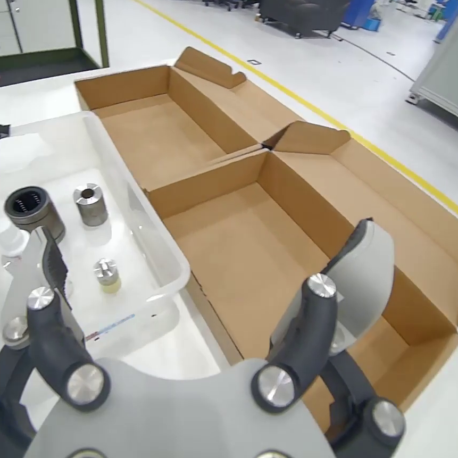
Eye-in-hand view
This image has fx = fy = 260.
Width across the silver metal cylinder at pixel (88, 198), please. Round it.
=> approximately 4 cm
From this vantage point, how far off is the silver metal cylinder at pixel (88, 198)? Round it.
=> approximately 35 cm
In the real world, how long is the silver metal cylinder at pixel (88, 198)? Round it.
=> approximately 6 cm
